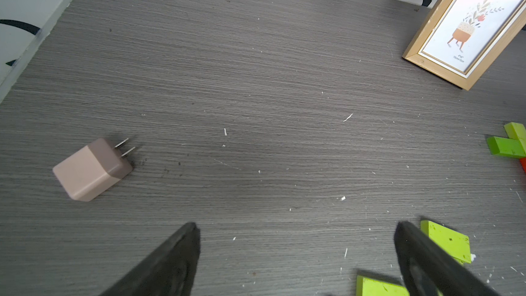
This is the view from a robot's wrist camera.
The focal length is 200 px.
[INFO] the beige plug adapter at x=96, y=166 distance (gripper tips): 22.0 centimeters.
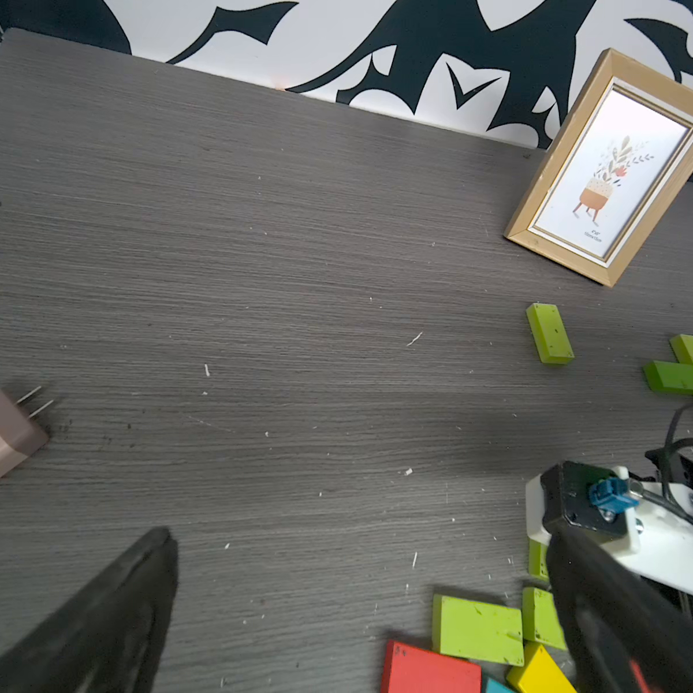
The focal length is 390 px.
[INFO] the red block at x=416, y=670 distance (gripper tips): 20.1 centimeters.
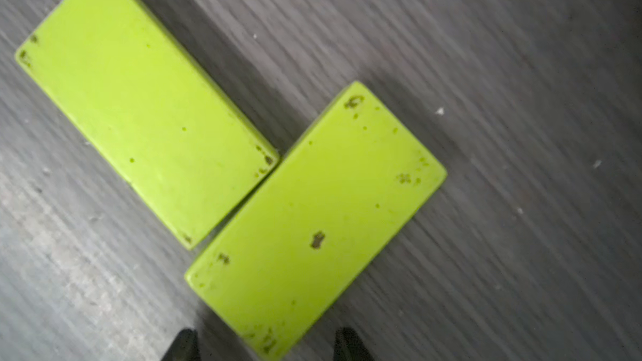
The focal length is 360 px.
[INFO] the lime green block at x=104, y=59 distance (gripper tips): 8.0 centimeters.
